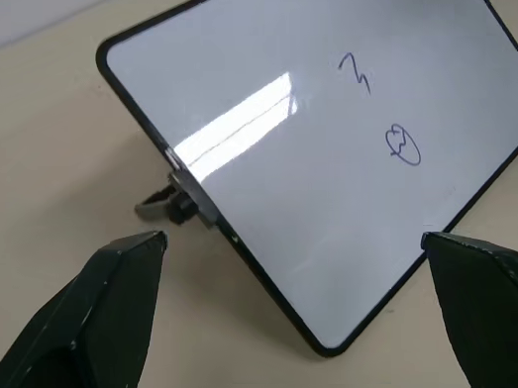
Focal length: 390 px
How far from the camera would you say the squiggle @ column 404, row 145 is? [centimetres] I'd estimate 24.3cm.
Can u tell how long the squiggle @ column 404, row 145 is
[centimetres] 3.1cm end to end.
